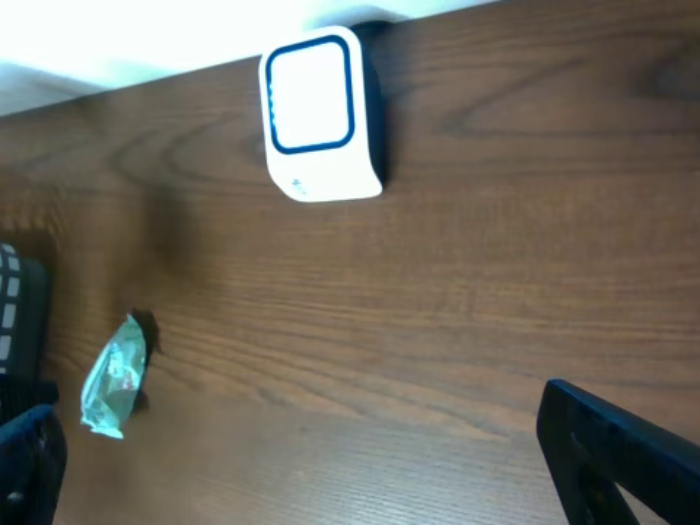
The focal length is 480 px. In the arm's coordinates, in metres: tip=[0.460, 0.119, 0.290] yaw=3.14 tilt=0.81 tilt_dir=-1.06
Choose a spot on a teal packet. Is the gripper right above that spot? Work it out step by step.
Teal packet: pixel (117, 374)
Going straight down, the gripper lands at: (470, 398)
Offset right in the picture ≈ -0.327 m
Offset up in the picture ≈ 0.019 m
Picture right, in the arm's axes = (cos(yaw), sin(yaw)) = (cos(3.14), sin(3.14)) = (-1.000, 0.002)
Picture up, in the arm's axes = (-sin(yaw), cos(yaw)) = (-0.002, -1.000)
Move = offset right × picture right + offset up × picture up = -0.327 × (-1.000, 0.002) + 0.019 × (-0.002, -1.000) = (0.327, -0.020) m
Goal = tip + move = (0.460, 0.119) + (0.327, -0.020) = (0.787, 0.099) m
Length of the move = √(0.327² + (-0.020)²) = 0.328 m
Lined up (within 0.02 m)? 0.328 ≥ 0.02, so no
